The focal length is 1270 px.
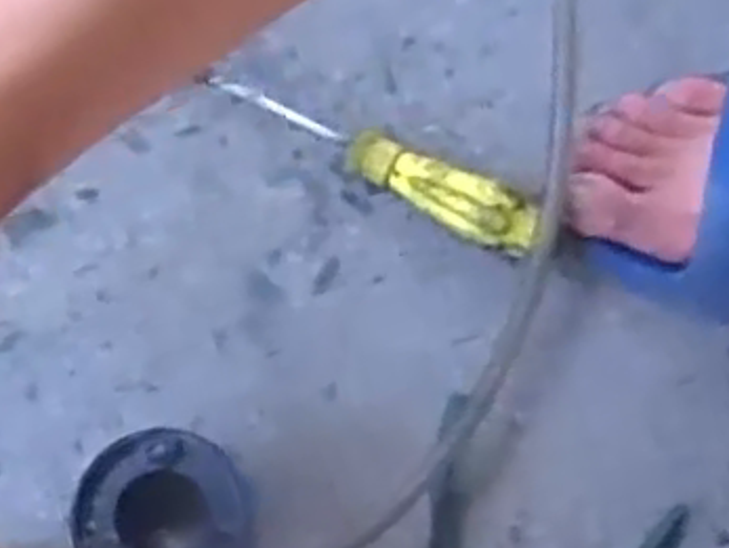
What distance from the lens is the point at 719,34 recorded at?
693 mm

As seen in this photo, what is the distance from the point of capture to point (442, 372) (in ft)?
2.038

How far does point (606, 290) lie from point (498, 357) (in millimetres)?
70

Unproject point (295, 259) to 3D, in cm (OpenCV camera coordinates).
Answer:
(-3.5, -0.7, 64.5)

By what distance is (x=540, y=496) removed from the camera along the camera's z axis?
2.028ft

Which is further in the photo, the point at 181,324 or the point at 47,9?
the point at 181,324

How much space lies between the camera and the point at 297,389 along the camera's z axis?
24.59 inches

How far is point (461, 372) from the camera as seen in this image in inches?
24.38

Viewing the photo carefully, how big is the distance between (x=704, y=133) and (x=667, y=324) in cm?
9.7

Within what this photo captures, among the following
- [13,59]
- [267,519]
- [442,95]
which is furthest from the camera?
[442,95]

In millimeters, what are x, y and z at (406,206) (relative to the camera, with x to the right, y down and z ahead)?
(21, -34, 649)

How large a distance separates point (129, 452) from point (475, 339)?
0.590 ft

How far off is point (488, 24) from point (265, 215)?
156 mm

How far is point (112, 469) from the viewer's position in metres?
0.545

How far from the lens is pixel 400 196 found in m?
0.637

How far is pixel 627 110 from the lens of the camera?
2.079ft

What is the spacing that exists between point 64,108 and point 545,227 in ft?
1.225

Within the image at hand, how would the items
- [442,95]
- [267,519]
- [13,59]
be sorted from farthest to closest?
[442,95] > [267,519] > [13,59]

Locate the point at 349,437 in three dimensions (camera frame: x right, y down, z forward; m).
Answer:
(-0.007, 0.080, 0.614)

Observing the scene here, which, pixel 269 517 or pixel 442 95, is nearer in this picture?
pixel 269 517

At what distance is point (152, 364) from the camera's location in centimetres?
63.3

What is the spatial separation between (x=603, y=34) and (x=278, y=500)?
11.87 inches
